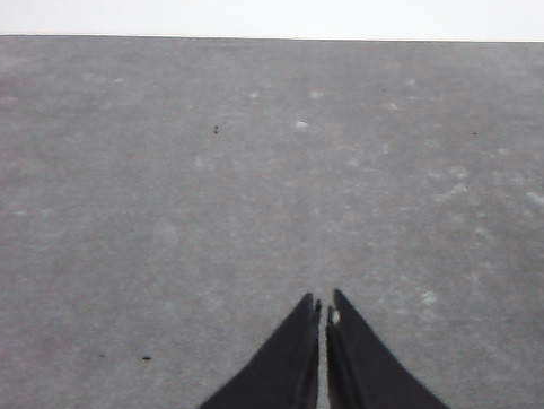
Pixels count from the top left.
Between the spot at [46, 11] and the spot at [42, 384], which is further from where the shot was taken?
The spot at [46, 11].

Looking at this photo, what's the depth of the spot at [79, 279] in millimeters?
311 mm.

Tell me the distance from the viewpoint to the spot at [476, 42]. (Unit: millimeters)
689 mm.

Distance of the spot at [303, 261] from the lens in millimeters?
318 mm.

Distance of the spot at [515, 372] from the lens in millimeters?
245 mm.

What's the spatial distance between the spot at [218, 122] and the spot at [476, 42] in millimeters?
421 mm.

